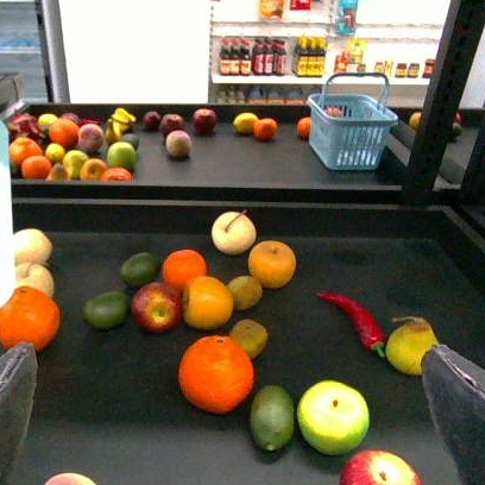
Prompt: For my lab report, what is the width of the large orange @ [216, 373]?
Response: 9.4 centimetres

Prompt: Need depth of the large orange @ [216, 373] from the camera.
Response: 58.6 centimetres

